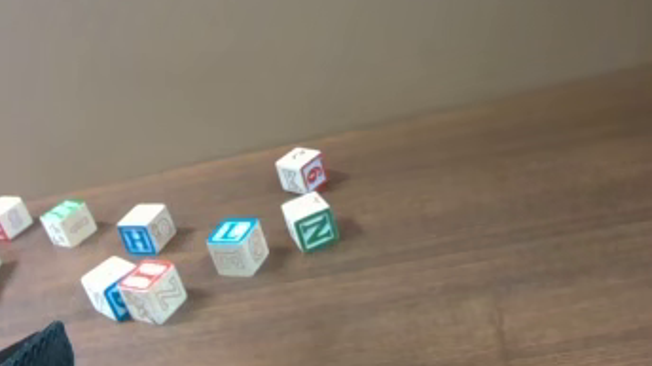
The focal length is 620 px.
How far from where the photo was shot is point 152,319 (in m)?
0.434

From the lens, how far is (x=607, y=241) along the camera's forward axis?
0.387 m

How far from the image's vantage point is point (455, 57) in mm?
608

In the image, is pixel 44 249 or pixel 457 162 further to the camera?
pixel 44 249

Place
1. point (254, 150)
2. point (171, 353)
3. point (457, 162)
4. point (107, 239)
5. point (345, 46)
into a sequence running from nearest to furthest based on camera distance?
point (171, 353) < point (457, 162) < point (107, 239) < point (345, 46) < point (254, 150)

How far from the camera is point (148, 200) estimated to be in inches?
24.18

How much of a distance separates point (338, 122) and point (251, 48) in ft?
0.385

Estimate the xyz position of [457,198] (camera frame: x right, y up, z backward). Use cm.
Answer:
(10.3, -1.1, -47.6)

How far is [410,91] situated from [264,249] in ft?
0.831

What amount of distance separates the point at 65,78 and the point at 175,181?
0.151m

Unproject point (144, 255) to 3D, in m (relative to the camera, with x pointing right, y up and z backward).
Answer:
(-0.146, -0.058, -0.518)

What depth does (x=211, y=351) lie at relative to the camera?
1.301 ft

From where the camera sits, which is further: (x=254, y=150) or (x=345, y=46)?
(x=254, y=150)

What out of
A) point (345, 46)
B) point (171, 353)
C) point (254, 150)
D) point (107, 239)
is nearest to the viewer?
point (171, 353)

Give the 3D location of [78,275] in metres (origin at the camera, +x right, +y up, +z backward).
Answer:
(-0.199, -0.074, -0.518)

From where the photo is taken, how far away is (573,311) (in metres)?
0.345

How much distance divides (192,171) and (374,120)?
196 mm

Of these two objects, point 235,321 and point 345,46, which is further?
point 345,46

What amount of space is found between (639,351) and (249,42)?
441 millimetres

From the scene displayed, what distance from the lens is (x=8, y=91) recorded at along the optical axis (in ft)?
2.093

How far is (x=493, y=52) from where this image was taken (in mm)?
603

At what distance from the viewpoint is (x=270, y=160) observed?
625 mm

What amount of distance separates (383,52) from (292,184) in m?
0.171
